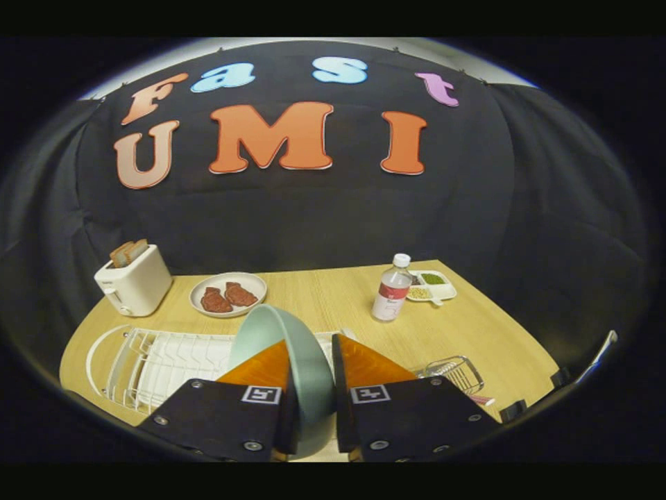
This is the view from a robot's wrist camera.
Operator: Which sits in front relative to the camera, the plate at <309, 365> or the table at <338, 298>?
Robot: Between the plate at <309, 365> and the table at <338, 298>, the one more in the foreground is the plate.
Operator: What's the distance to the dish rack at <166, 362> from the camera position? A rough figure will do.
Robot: The distance from the camera to the dish rack at <166, 362> is 0.29 meters.
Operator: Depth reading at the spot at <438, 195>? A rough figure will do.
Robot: The estimated depth of the spot at <438, 195> from the camera is 0.68 meters.
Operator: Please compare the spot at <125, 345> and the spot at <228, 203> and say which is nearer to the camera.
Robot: Of the spot at <125, 345> and the spot at <228, 203>, the shallower in depth is the spot at <125, 345>.
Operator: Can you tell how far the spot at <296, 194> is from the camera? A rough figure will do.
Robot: Along the camera's viewing axis, the spot at <296, 194> is 0.61 meters out.
